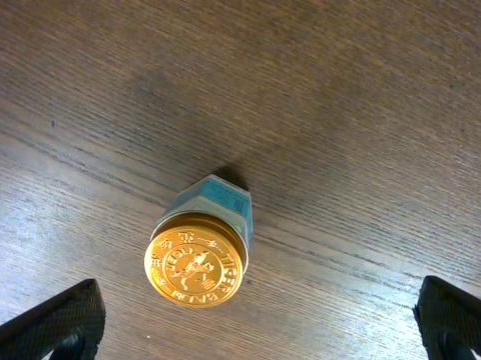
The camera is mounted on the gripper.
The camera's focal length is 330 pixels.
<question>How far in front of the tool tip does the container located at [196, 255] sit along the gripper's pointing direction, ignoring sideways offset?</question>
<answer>0.027 m</answer>
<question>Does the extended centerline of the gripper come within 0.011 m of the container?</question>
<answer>no</answer>
